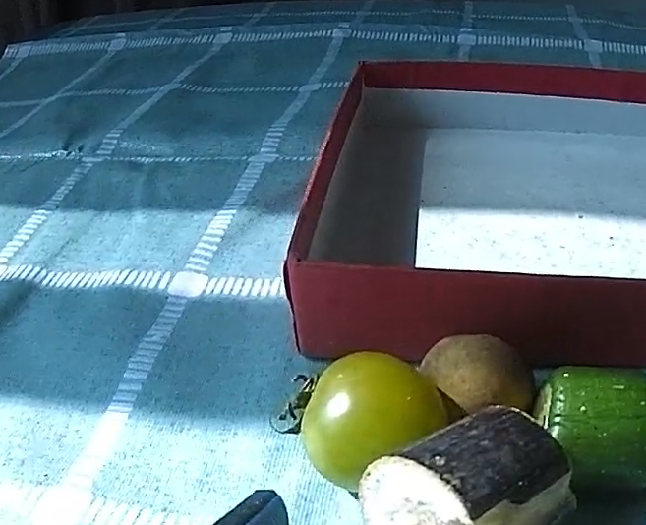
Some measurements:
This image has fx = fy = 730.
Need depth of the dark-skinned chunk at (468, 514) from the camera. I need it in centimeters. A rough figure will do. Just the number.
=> 13
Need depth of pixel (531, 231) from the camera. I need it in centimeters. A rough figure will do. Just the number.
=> 28
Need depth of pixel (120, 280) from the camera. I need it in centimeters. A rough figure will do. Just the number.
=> 27
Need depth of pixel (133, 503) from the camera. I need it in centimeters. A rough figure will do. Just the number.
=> 18
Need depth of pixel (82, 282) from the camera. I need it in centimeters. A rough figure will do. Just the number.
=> 27
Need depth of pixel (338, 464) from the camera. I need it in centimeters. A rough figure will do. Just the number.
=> 17
